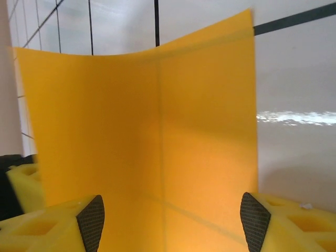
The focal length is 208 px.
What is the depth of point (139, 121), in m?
0.150
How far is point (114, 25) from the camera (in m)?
0.171
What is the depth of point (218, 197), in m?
0.113
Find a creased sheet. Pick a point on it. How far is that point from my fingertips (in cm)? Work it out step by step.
Where the fingertips would meet: at (172, 204), depth ~ 9.3 cm
Creased sheet: at (158, 136), depth ~ 14.1 cm
Forward = object depth - fingertip depth = 14.1 - 9.3 = 4.8 cm
Right of the fingertips ~ -0.9 cm
Down from the fingertips ~ -2.9 cm
Distance = sqrt(forward**2 + right**2 + down**2) = sqrt(4.8**2 + (-0.9)**2 + (-2.9)**2) = 5.7 cm
